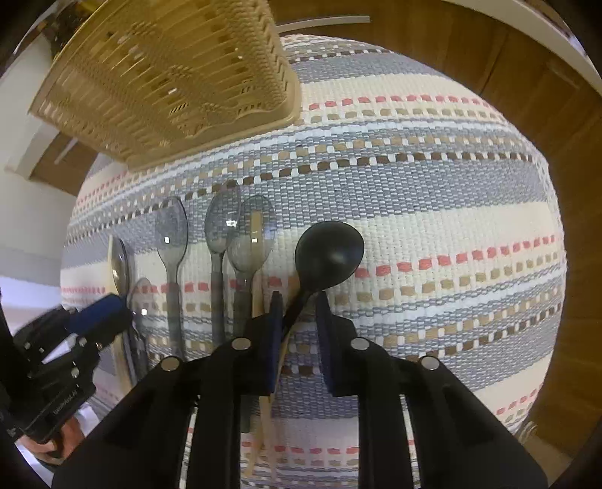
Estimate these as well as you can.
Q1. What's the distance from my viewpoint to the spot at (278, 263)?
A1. 0.139 m

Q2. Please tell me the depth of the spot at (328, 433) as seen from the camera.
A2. 0.115 m

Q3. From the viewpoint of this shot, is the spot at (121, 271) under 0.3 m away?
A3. Yes

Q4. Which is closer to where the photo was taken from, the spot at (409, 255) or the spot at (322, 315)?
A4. The spot at (322, 315)

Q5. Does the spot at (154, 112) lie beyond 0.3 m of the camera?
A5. No

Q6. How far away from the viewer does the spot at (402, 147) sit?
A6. 0.136 m

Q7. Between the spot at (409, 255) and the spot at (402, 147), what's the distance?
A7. 0.073 m

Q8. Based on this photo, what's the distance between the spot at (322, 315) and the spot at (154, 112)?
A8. 0.161 m

